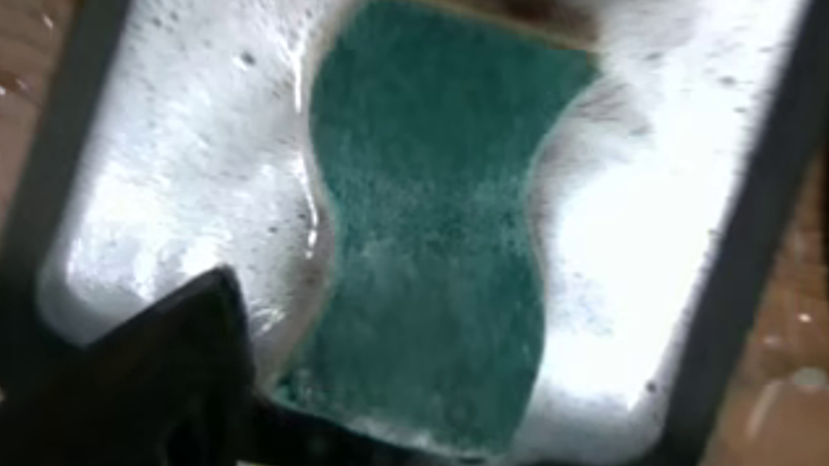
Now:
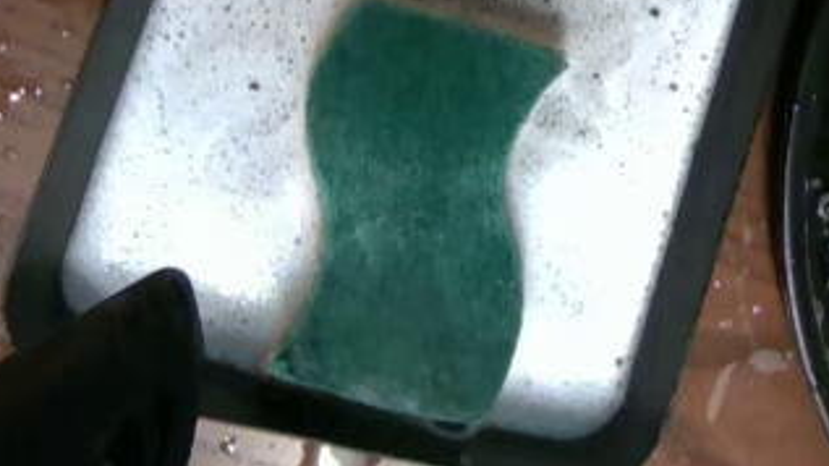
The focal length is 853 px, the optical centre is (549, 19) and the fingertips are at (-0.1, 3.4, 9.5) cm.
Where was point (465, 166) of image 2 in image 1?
[483, 182]
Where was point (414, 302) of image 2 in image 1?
[427, 330]
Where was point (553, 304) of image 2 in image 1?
[578, 320]
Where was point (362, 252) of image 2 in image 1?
[370, 272]
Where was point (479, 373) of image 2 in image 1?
[497, 404]
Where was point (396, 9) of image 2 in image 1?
[407, 5]
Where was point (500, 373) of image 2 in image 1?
[520, 403]
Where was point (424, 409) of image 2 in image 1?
[437, 444]
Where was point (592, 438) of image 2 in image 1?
out of view
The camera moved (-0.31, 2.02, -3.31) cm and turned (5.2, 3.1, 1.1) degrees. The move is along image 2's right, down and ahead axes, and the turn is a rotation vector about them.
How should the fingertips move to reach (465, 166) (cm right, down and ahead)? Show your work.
In image 1: (483, 182)
Lens distortion: small
Corrected for the turn = (483, 182) rotated by (-5.2, -3.1, -1.1) degrees = (438, 267)
Parallax in y = 267 - 166 = 101 px
Pixels from centre = 267 - 19 = 248 px
Depth = (focal length * move down - pixels from centre * move ahead) / parallax = (853 * 2.02 - 248 * (-3.31)) / 101 = (1723.06 - (-820.88)) / 101 = 2543.94 / 101 = 25.2 cm
Right of the camera = (x - centre x) * depth / focal length = (465 - 549) * 25.2 / 853 = -2.5 cm
Down from the camera = (y - centre y) * depth / focal length = (166 - 19) * 25.2 / 853 = 4.3 cm
From the fingertips = (right, down, depth) - fingertips = (-2.5, 4.3, 25.2) - (-0.1, 3.4, 9.5) = (-2.4, 0.9, 15.7) cm
Between the fingers? no
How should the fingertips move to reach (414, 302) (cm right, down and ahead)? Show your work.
In image 1: (427, 330)
Lens distortion: small
Corrected for the turn = (427, 330) rotated by (-5.2, -3.1, -1.1) degrees = (381, 427)
Parallax in y = 427 - 302 = 125 px
Pixels from centre = 427 - 19 = 408 px
Depth = (focal length * move down - pixels from centre * move ahead) / parallax = (853 * 2.02 - 408 * (-3.31)) / 125 = (1723.06 - (-1350.48)) / 125 = 3073.54 / 125 = 24.6 cm
Right of the camera = (x - centre x) * depth / focal length = (414 - 549) * 24.6 / 853 = -3.9 cm
Down from the camera = (y - centre y) * depth / focal length = (302 - 19) * 24.6 / 853 = 8.2 cm
From the fingertips = (right, down, depth) - fingertips = (-3.9, 8.2, 24.6) - (-0.1, 3.4, 9.5) = (-3.8, 4.8, 15.1) cm
Between the fingers? no
